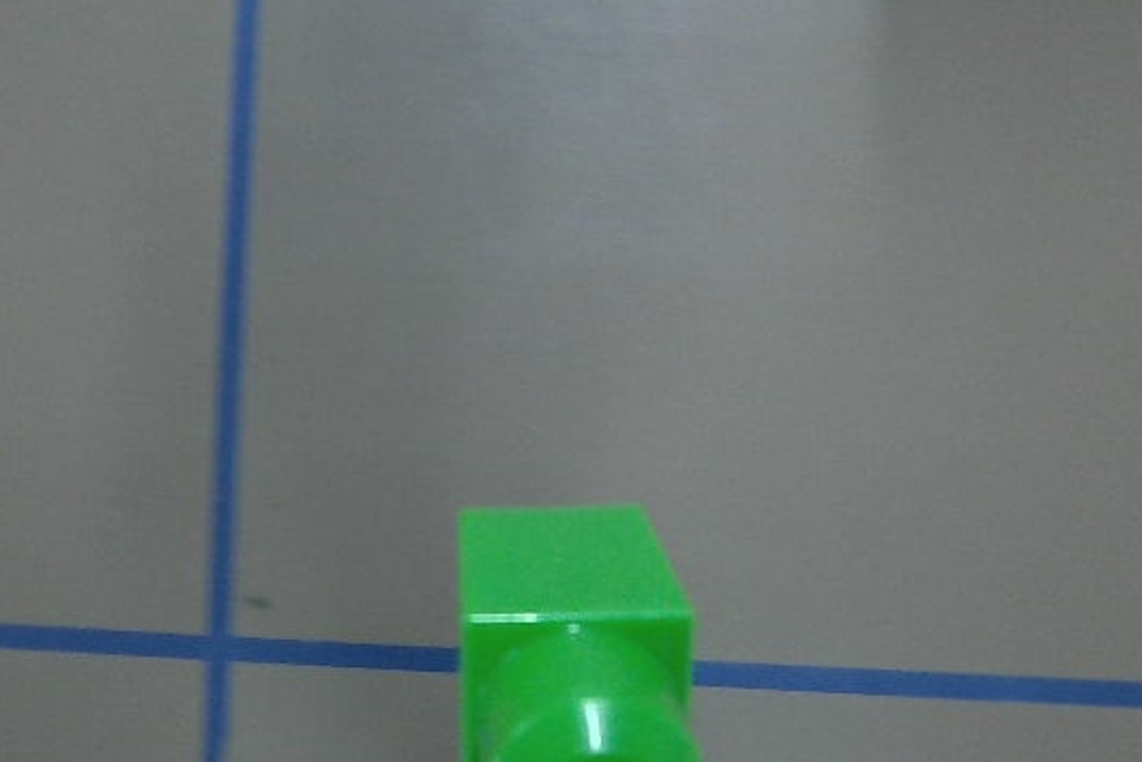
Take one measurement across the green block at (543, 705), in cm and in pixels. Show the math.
Real size ≈ 4.0 cm
Endpoints: (461, 706), (687, 704)
Size in the image = sqrt((687 - 461)^2 + (706 - 704)^2) = 226 px
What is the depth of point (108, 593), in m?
0.40
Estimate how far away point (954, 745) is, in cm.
38.1
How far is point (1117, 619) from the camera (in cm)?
38.0
